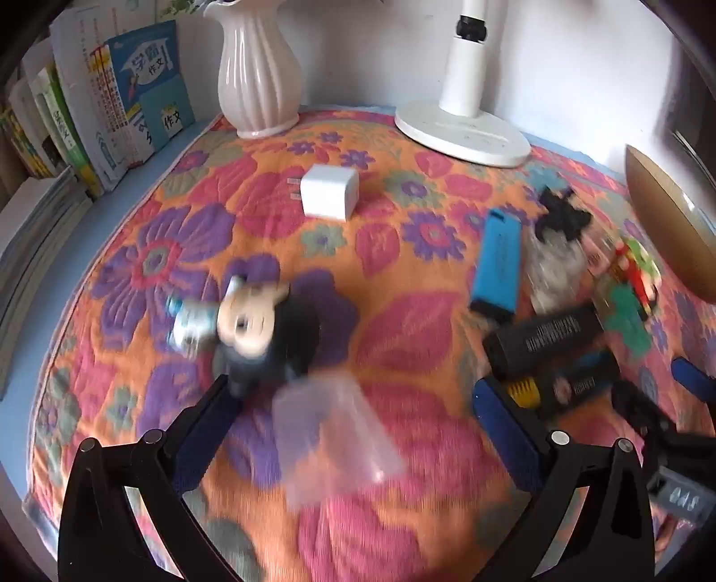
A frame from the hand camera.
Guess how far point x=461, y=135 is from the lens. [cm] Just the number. 21.9
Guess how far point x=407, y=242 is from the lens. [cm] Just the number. 15.5
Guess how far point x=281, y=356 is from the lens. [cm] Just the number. 8.8
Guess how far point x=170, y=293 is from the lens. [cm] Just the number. 13.1
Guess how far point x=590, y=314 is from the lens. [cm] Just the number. 11.3
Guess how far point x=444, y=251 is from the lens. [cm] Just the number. 15.2
